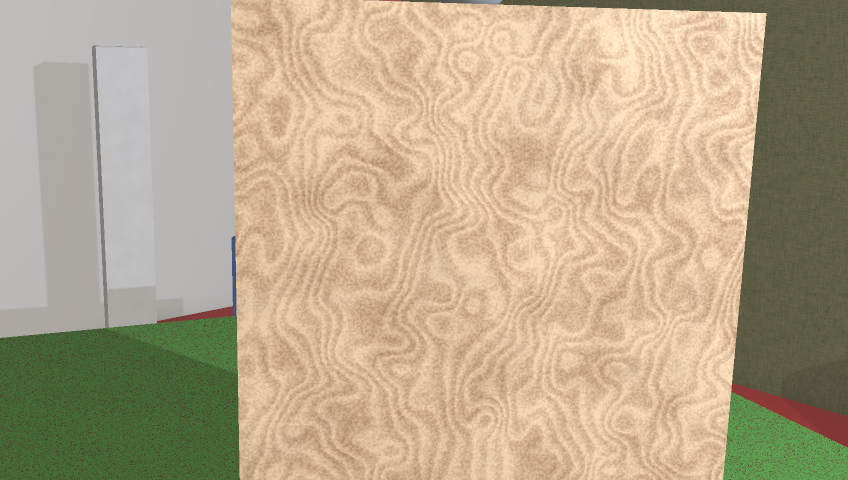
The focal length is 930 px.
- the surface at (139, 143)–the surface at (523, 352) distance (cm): 254.1
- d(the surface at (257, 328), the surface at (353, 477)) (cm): 11.3
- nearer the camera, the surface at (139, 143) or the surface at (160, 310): surface at (139, 143)
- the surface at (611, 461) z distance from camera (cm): 60.3
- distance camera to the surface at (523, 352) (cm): 57.7
